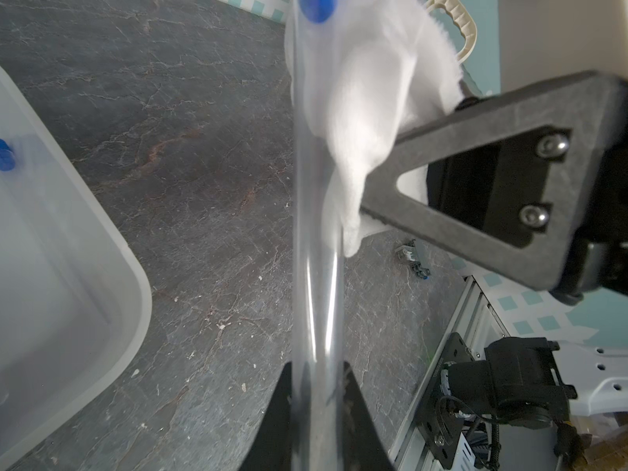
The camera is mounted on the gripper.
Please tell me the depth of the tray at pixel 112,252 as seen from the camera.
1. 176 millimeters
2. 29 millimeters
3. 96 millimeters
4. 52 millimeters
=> 1
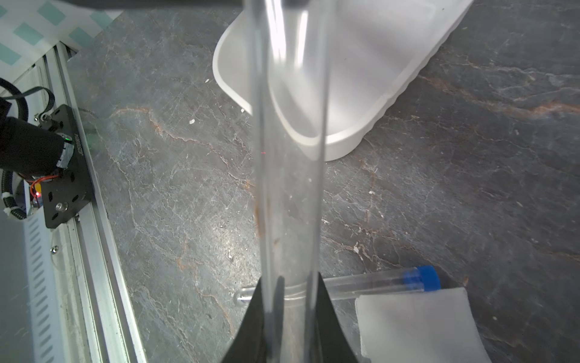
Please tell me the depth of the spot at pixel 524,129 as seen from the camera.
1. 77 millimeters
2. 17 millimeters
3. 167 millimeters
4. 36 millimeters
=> 3
